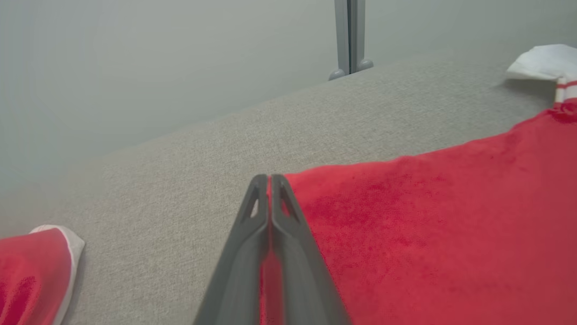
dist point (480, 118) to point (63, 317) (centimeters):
32.3
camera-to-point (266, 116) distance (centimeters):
28.6
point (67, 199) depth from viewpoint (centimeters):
24.0
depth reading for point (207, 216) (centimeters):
18.4
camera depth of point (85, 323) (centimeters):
14.1
